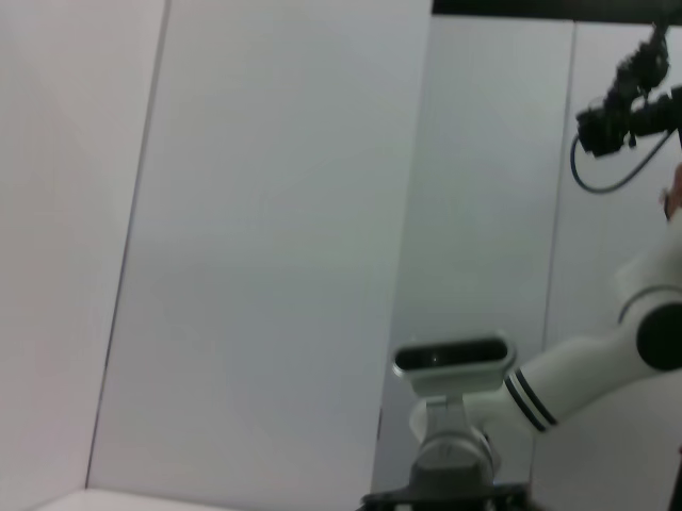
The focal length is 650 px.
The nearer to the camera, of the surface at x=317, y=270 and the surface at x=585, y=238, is the surface at x=317, y=270.
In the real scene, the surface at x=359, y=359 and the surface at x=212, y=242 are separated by 27.1 cm, point to point.
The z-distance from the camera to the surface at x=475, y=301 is 142.4 cm.
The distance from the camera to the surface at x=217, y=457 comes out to 89.1 cm.
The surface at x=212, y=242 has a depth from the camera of 94.0 cm.
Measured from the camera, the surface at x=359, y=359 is 89.3 cm away.
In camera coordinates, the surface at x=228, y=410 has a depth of 90.0 cm.
